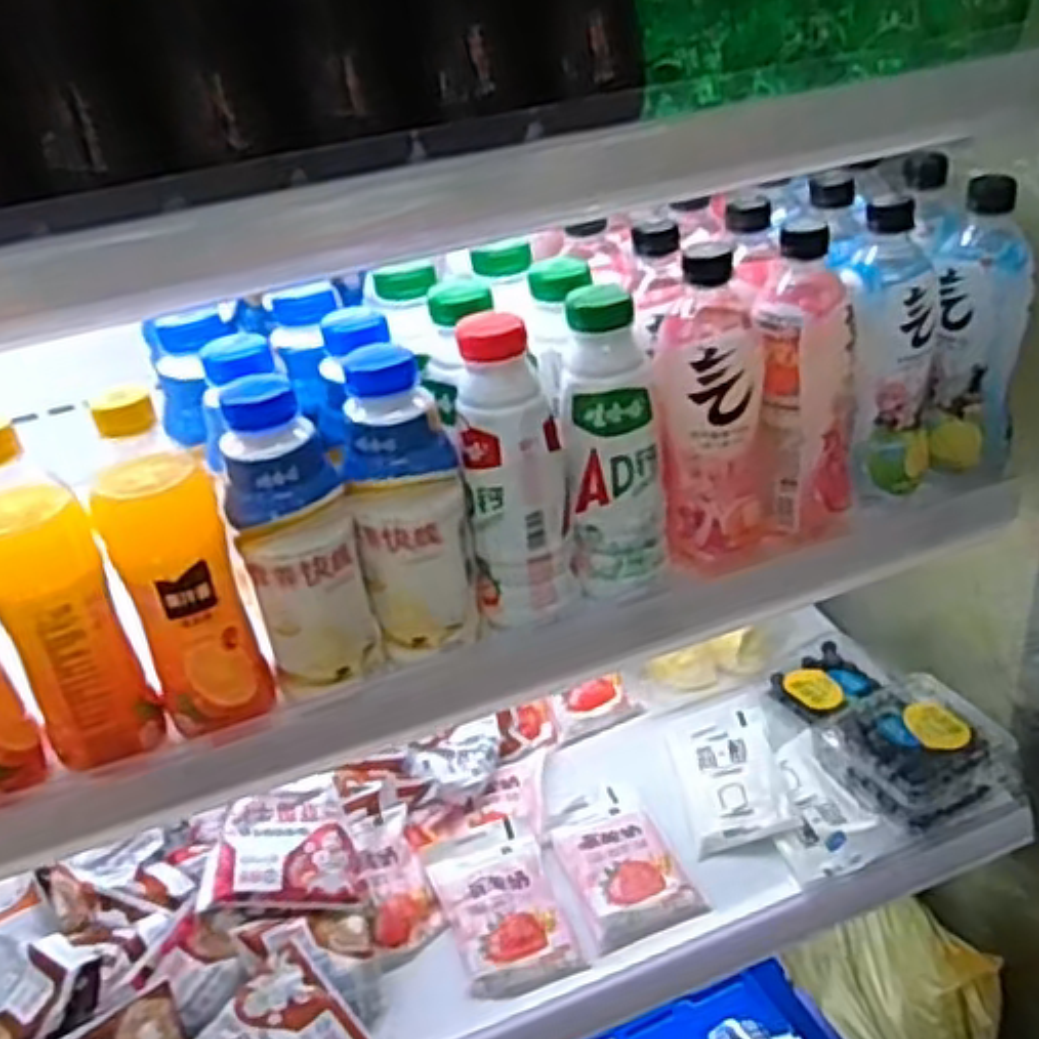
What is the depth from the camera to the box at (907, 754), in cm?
97.6
